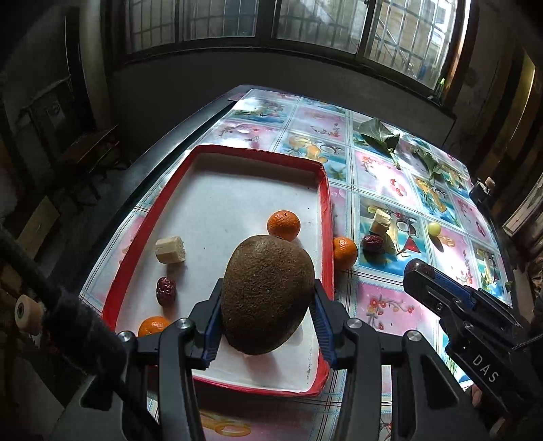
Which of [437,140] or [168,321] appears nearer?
[168,321]

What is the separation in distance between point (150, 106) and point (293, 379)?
1.786 m

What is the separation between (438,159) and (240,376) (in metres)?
0.676

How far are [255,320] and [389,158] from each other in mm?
461

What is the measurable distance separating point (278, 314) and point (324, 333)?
0.022 m

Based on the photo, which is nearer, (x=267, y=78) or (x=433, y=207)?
(x=433, y=207)

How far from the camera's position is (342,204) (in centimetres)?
28.4

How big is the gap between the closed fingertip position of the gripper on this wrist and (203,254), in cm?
10.8

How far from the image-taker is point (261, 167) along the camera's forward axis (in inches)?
11.88

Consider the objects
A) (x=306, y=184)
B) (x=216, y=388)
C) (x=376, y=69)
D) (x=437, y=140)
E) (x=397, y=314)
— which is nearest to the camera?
(x=216, y=388)

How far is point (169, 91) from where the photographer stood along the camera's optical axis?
1.127m

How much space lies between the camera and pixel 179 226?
0.231 metres

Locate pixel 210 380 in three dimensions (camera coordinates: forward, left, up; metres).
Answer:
(0.132, 0.047, -0.122)

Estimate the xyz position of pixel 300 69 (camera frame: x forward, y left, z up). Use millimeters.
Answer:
(940, -179, 926)

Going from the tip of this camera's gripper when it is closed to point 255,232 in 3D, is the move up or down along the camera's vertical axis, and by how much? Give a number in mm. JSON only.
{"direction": "up", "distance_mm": 32}

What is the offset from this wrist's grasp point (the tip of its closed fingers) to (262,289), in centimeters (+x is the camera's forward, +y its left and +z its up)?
(-4.2, 0.3, 0.9)

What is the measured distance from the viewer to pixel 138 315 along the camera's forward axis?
16.4 centimetres

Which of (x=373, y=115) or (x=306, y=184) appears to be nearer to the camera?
(x=306, y=184)

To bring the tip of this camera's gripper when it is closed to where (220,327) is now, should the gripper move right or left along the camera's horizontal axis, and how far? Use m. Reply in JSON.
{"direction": "left", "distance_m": 0.023}

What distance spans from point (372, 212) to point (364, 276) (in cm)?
10.9

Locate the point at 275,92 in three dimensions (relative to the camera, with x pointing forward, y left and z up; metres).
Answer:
(0.518, -0.017, 0.403)

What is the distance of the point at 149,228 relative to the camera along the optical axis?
20.9 cm

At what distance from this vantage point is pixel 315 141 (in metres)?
0.387

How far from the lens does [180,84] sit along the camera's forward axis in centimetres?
108.5

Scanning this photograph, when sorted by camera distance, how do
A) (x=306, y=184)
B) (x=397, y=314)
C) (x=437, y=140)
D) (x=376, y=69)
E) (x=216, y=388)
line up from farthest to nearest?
1. (x=437, y=140)
2. (x=376, y=69)
3. (x=306, y=184)
4. (x=397, y=314)
5. (x=216, y=388)

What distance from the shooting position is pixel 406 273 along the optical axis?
0.126 metres

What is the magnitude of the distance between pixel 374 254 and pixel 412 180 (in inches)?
9.65
